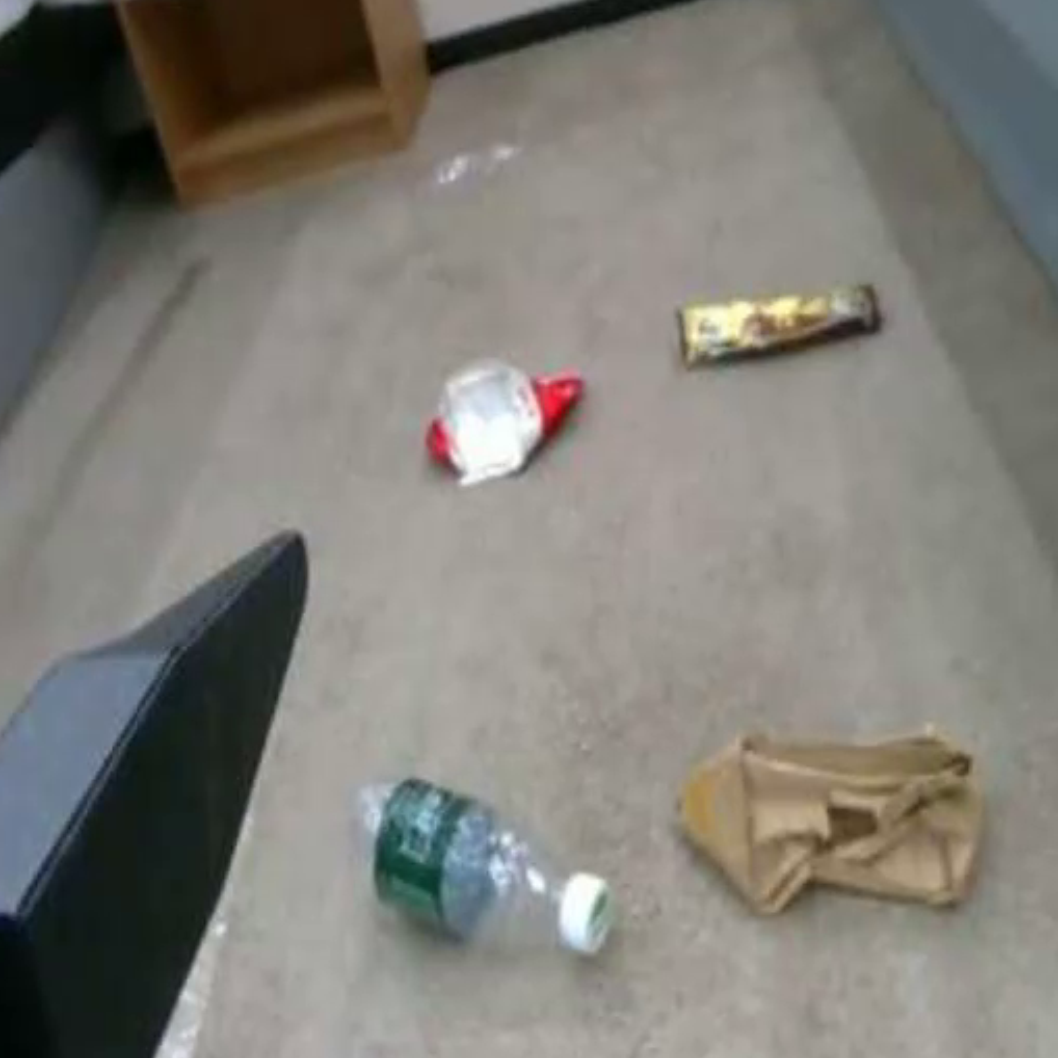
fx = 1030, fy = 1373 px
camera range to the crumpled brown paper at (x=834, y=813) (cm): 59.9
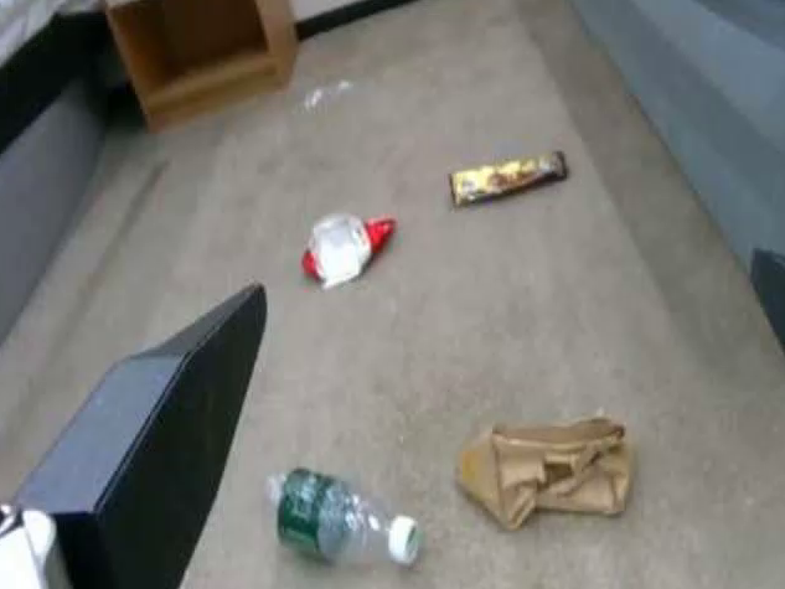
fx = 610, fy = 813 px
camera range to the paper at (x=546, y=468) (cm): 61.1
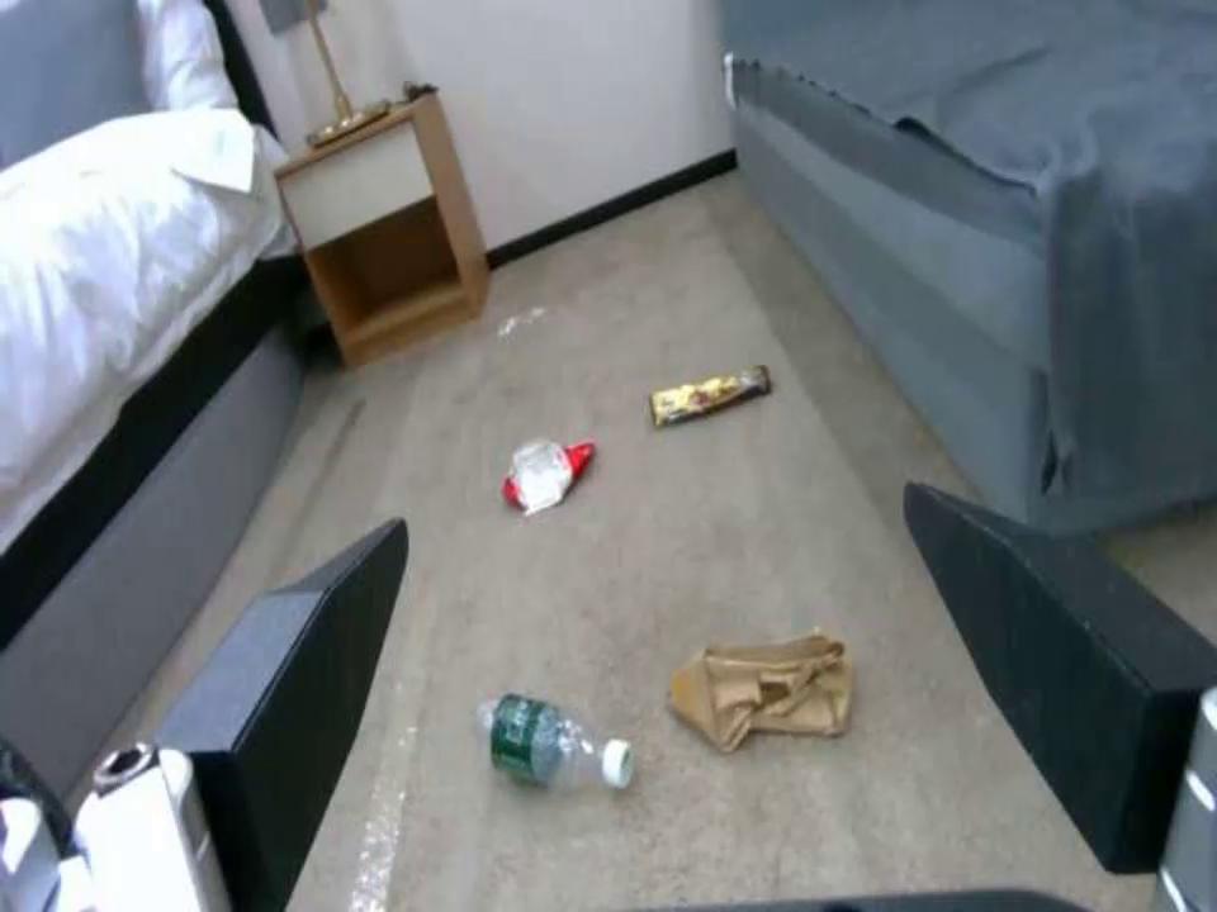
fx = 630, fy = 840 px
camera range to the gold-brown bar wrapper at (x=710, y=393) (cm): 105.2
